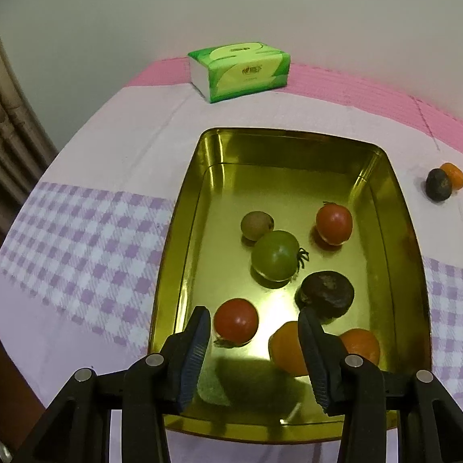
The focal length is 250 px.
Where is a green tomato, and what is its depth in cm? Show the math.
Pixel: (275, 256)
Edges: (274, 282), (276, 230)
Size in pixels = √((276 − 274)² + (282 − 230)²) = 52 px
True size ≈ 3.7 cm
Depth = focal length × true size / size in pixels = 250 × 3.7 / 52 = 17.8 cm
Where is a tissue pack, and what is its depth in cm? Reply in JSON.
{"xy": [239, 71], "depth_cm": 28.0}
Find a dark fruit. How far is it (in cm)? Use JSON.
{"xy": [327, 294], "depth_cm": 15.8}
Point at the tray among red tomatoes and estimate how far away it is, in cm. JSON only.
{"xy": [287, 193], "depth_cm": 22.9}
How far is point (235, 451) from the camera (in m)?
0.129
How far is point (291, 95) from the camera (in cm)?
32.4
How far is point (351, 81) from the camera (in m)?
0.368
